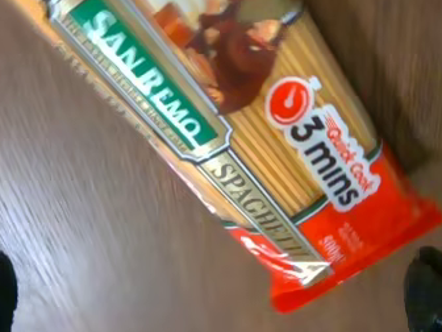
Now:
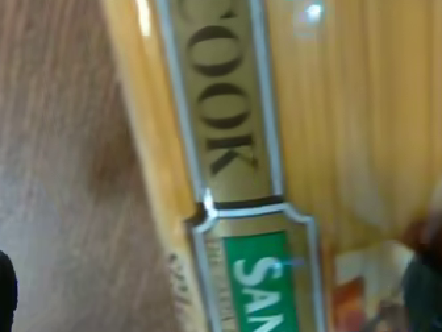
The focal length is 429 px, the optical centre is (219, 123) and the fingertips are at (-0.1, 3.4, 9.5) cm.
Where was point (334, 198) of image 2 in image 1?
out of view
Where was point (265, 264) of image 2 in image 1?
[100, 17]
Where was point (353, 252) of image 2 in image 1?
out of view
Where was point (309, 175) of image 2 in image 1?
out of view
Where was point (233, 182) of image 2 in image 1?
out of view
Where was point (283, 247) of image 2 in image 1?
[103, 1]
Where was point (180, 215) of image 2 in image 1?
[39, 15]
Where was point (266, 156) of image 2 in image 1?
out of view
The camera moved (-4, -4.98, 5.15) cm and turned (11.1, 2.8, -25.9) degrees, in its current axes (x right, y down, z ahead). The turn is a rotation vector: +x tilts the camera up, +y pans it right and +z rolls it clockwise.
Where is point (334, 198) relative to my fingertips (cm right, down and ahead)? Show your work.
Match in image 1: out of view, so can't triangulate
Estimated depth ≈ 8.3 cm
Right of the camera = (x - centre x) × depth / focal length = (334 - 219) × 8.3 / 429 = 2.2 cm
Down from the camera = (y - centre y) × depth / focal length = (198 - 123) × 8.3 / 429 = 1.5 cm
Offset = (right, down, depth) - fingertips = (2.2, 1.5, 8.3) - (-0.1, 3.4, 9.5) = (2.3, -1.9, -1.2) cm
Would closing now pinch that exact spot? no
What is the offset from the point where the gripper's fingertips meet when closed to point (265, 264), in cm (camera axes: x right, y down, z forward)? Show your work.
Match in image 1: (100, 17)
Lens distortion: small
Without the rotation = (100, 17) rotated by (-11.1, -2.8, 25.9) degrees = (122, 54)
Disparity in y = 54 - 264 = -210 px
Pixels from centre = 54 - 123 = -69 px
Depth = (focal length × move down - pixels from centre × move ahead) / disparity = (429 × (-4.98) - (-69) × 5.15) / (-210) = (-2136.42 - (-355.35)) / (-210) = -1781.07 / (-210) = 8.5 cm
Right of the camera = (x - centre x) × depth / focal length = (265 - 219) × 8.5 / 429 = 0.9 cm
Down from the camera = (y - centre y) × depth / focal length = (264 - 123) × 8.5 / 429 = 2.8 cm
Offset = (right, down, depth) - fingertips = (0.9, 2.8, 8.5) - (-0.1, 3.4, 9.5) = (1.0, -0.6, -1.0) cm
Would closing now pinch that exact spot? yes
